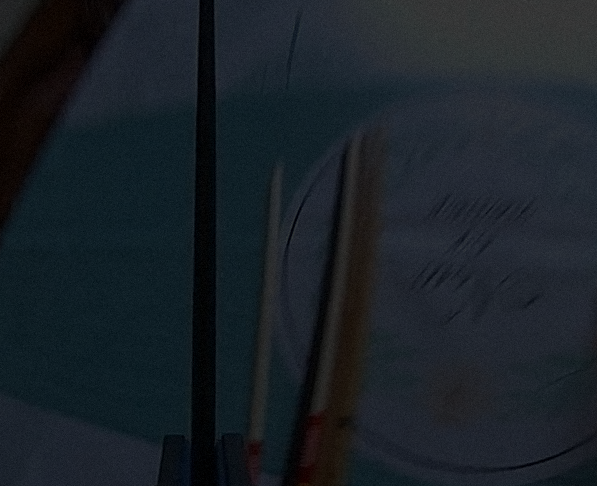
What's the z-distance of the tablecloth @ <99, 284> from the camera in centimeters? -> 30.8 cm
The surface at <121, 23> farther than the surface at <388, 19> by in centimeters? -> 14.0 cm
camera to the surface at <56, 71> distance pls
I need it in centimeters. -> 52.0 cm
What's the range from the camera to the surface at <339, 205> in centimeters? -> 27.5 cm
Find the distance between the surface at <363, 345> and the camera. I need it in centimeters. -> 23.2 cm
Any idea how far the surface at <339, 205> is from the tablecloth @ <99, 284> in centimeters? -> 15.7 cm
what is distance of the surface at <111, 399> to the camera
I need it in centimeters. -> 26.1 cm
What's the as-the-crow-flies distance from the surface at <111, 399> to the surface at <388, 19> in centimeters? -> 31.0 cm
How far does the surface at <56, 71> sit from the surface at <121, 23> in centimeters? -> 10.5 cm
